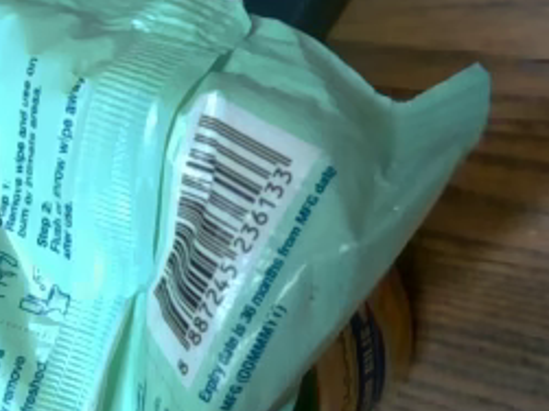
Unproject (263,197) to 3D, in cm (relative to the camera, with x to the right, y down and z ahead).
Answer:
(-0.1, -0.1, 7.2)

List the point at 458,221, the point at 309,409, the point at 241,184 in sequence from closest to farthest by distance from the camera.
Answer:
the point at 241,184 → the point at 309,409 → the point at 458,221

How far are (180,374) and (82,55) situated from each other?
3.8cm

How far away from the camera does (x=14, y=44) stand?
82 mm

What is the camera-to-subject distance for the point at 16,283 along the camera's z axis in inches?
3.60

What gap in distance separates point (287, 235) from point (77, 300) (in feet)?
0.110

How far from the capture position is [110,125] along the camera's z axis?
8.0 cm

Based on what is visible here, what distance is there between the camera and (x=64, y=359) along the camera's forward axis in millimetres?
92

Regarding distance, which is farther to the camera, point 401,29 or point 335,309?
point 401,29

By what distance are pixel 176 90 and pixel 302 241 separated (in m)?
0.022

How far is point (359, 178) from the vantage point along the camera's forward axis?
0.073m

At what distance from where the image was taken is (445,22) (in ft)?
0.554

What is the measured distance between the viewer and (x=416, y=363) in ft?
0.591

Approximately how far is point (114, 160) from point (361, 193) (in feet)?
0.094

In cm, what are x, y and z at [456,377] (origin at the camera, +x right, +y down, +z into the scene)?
(4.3, 4.2, 17.6)

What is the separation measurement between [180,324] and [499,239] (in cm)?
11.0

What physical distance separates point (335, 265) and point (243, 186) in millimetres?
12

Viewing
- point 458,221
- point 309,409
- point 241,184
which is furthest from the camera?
point 458,221

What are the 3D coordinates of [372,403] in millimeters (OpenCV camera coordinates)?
(21, 43, 155)

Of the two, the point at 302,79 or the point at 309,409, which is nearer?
the point at 302,79

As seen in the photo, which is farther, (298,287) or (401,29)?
(401,29)

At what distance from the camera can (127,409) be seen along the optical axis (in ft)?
0.292

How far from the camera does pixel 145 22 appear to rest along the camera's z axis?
3.27 inches
